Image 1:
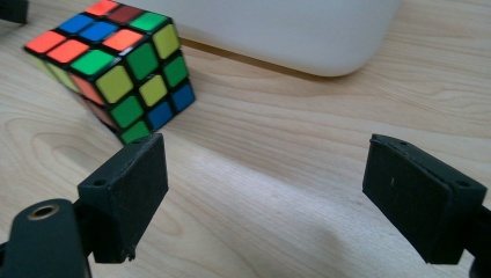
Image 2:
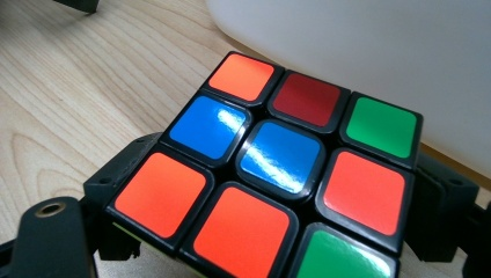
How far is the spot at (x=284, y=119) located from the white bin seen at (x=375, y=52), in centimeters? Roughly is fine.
Approximately 5 cm.

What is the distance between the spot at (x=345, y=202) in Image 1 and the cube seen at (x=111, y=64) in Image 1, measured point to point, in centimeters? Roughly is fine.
Approximately 13 cm.

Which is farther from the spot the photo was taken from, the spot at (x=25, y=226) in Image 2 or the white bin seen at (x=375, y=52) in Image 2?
The white bin seen at (x=375, y=52) in Image 2.

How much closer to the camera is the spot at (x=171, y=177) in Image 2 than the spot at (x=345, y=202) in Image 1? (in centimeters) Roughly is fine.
6 cm.

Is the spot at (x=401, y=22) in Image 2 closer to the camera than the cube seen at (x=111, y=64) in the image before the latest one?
Yep.

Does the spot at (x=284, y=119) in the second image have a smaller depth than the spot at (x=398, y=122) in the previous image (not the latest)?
Yep.

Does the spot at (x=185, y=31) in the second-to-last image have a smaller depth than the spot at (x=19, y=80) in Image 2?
Nope.

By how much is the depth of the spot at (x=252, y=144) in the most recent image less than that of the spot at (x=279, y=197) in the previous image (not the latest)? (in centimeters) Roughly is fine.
6 cm.

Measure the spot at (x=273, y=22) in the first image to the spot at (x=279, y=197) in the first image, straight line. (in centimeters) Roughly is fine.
Approximately 10 cm.

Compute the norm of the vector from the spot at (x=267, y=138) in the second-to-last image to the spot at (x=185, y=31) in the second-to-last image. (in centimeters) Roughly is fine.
Approximately 11 cm.

